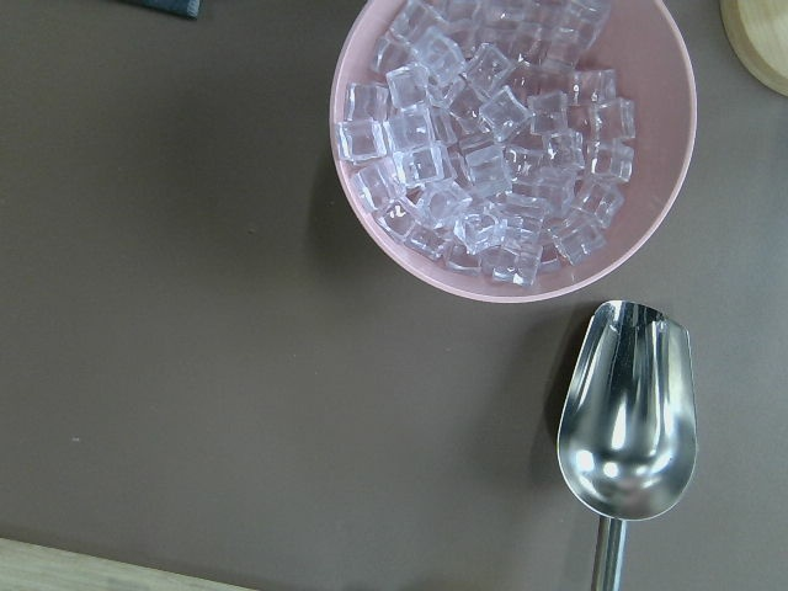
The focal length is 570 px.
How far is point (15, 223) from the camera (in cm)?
40.8
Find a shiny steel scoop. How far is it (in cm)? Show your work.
Pixel: (628, 443)
Edges: (558, 445), (696, 445)
Apparent size = 696 − 558 = 138 px
True size ≈ 9.6 cm
Distance from the camera = focal length × true size / apparent size = 570 × 9.6 / 138 = 39.7 cm
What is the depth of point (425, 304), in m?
0.418
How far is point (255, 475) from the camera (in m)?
0.430
